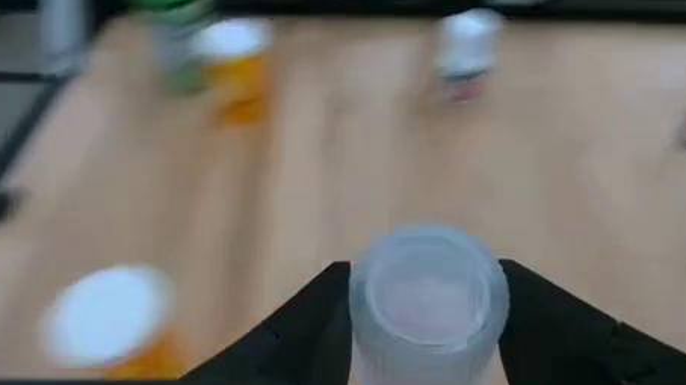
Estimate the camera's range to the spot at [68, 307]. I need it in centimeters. 20.8
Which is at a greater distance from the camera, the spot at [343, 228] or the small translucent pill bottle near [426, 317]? spot at [343, 228]
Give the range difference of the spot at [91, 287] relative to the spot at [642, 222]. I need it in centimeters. -10.7
